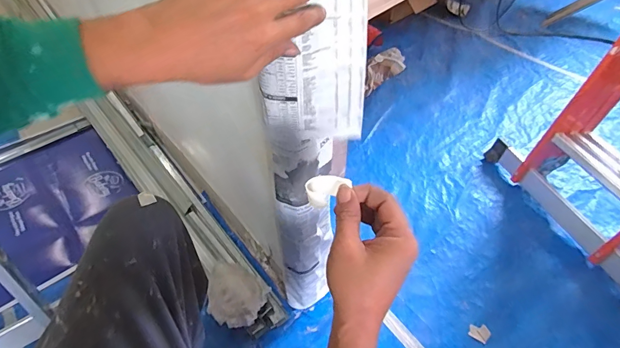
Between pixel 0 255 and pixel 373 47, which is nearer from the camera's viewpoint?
pixel 0 255

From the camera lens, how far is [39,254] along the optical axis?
105.7 cm

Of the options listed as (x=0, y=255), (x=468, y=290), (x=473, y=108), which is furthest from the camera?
(x=473, y=108)

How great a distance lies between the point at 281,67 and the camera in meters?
0.444

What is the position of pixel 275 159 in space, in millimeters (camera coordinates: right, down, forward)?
(-51, -21, 585)

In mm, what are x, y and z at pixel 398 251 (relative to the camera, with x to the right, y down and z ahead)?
(77, 68, 335)

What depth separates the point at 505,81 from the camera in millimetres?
1546

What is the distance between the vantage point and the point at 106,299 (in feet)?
1.686

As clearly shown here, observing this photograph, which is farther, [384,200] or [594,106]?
[594,106]

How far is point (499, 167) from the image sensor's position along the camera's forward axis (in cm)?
123.1

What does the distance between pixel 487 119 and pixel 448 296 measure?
739 mm

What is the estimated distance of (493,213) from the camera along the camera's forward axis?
3.713 ft

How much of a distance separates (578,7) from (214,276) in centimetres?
196.5

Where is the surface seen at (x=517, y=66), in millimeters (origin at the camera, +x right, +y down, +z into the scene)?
(868, -448, 1617)

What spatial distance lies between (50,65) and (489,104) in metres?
1.457

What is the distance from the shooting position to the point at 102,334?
1.615 feet

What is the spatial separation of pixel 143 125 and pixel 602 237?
1441 millimetres

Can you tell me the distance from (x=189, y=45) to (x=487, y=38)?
5.807 ft

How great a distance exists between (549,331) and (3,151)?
1720 mm

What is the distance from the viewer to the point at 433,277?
3.248ft

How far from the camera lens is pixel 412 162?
1.250 meters

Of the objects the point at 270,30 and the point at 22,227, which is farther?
the point at 22,227

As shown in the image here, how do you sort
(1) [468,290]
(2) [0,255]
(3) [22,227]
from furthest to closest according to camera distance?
(3) [22,227], (1) [468,290], (2) [0,255]
